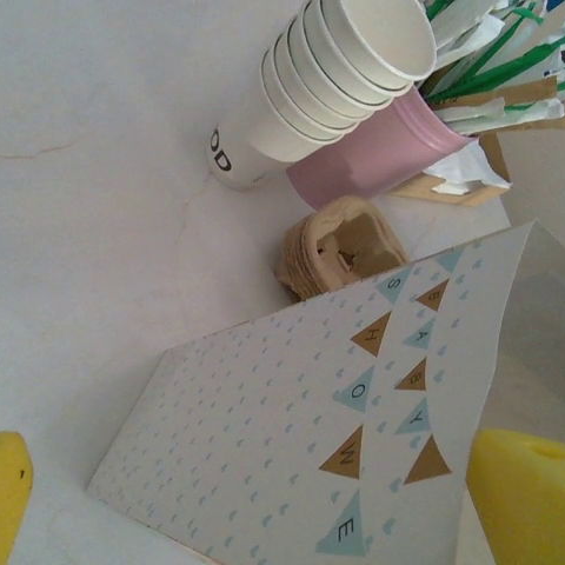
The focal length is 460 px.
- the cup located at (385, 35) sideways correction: 8.5cm to the right.
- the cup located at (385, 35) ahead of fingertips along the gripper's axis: 25.0cm.
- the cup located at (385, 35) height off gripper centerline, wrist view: 8.6cm up.
